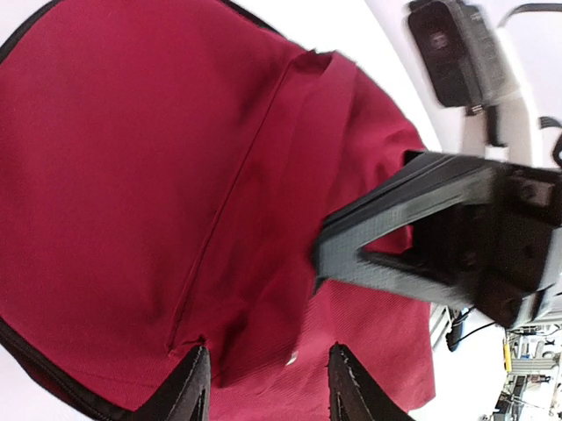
**What's the sideways correction so the jaws line up with the red fabric at column 132, row 175?**
Left 0.078 metres.

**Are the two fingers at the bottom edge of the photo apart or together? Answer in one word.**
Apart

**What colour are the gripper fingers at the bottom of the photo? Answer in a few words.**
Black

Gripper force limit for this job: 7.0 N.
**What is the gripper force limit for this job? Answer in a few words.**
7.0 N

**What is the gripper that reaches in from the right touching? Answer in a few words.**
Red fabric

